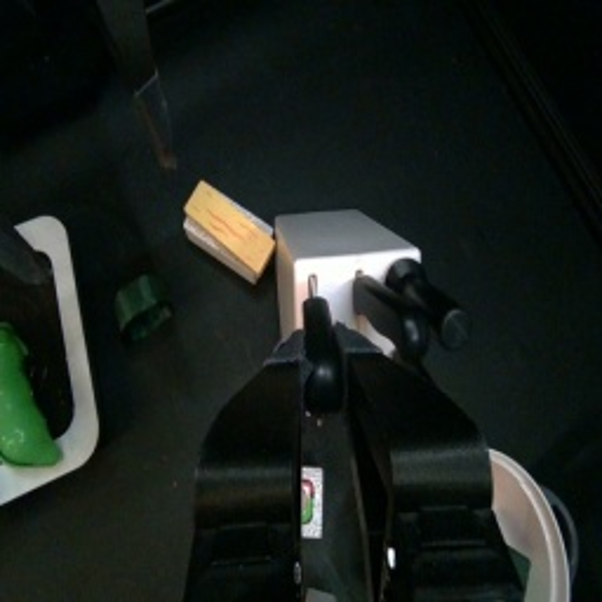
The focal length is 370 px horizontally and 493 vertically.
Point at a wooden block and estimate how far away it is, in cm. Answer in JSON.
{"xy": [231, 229], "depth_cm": 30.3}
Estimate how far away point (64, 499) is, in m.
0.279
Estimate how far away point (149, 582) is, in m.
0.273
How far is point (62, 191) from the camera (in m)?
0.331
